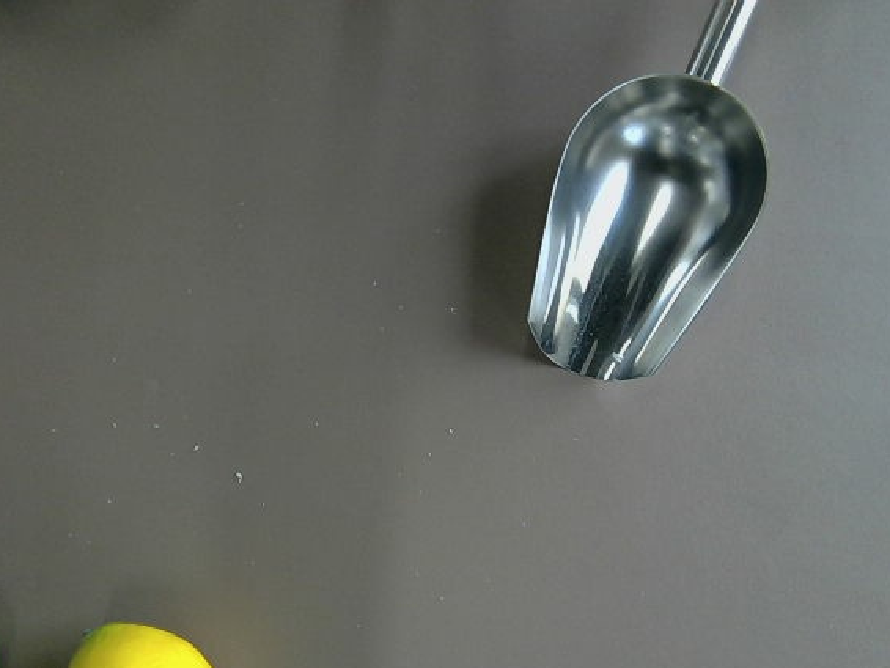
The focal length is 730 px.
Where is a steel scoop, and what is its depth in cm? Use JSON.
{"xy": [661, 184], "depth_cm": 36.5}
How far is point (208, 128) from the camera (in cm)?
39.2
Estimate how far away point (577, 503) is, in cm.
38.2
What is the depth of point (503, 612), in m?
0.381
